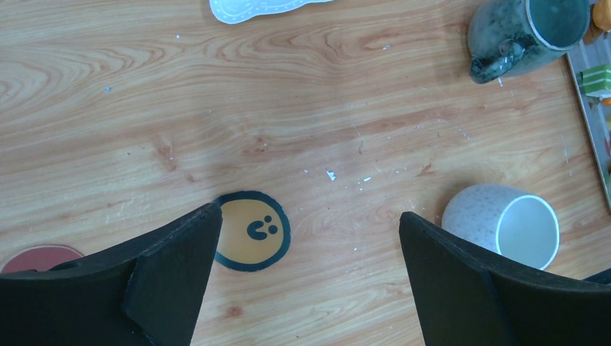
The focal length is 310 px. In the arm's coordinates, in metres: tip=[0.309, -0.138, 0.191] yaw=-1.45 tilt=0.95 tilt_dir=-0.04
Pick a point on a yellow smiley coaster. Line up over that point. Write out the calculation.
Yellow smiley coaster: pixel (255, 230)
Where the gripper would land: (272, 202)
Gap right in the image ≈ -0.017 m
Gap up in the image ≈ -0.028 m
Image right, in the arm's axes = (cos(yaw), sin(yaw)) = (cos(-1.45), sin(-1.45)) = (0.121, -0.993)
Image up, in the arm's axes = (-sin(yaw), cos(yaw)) = (0.993, 0.121)
Move = gap right × image right + gap up × image up = -0.017 × (0.121, -0.993) + (-0.028) × (0.993, 0.121) = (-0.030, 0.013) m
Goal = tip + move = (0.309, -0.138) + (-0.030, 0.013) = (0.279, -0.125) m
Length of the move = √((-0.030)² + 0.013²) = 0.033 m
Lined up before the move (within 0.02 m)? 0.033 ≥ 0.02, so no
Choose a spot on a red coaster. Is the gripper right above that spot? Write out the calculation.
Red coaster: pixel (41, 257)
Where the gripper would land: (272, 202)
Gap right in the image ≈ -0.206 m
Gap up in the image ≈ -0.053 m
Image right, in the arm's axes = (cos(yaw), sin(yaw)) = (cos(-1.45), sin(-1.45)) = (0.121, -0.993)
Image up, in the arm's axes = (-sin(yaw), cos(yaw)) = (0.993, 0.121)
Move = gap right × image right + gap up × image up = -0.206 × (0.121, -0.993) + (-0.053) × (0.993, 0.121) = (-0.078, 0.198) m
Goal = tip + move = (0.309, -0.138) + (-0.078, 0.198) = (0.231, 0.060) m
Length of the move = √((-0.078)² + 0.198²) = 0.213 m
Lined up (within 0.02 m)? 0.213 ≥ 0.02, so no
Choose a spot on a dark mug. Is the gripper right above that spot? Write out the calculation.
Dark mug: pixel (524, 32)
Where the gripper would land: (272, 202)
Gap right in the image ≈ 0.231 m
Gap up in the image ≈ 0.172 m
Image right, in the arm's axes = (cos(yaw), sin(yaw)) = (cos(-1.45), sin(-1.45)) = (0.121, -0.993)
Image up, in the arm's axes = (-sin(yaw), cos(yaw)) = (0.993, 0.121)
Move = gap right × image right + gap up × image up = 0.231 × (0.121, -0.993) + 0.172 × (0.993, 0.121) = (0.199, -0.209) m
Goal = tip + move = (0.309, -0.138) + (0.199, -0.209) = (0.508, -0.347) m
Length of the move = √(0.199² + (-0.209)²) = 0.289 m
Lined up (within 0.02 m)? 0.289 ≥ 0.02, so no
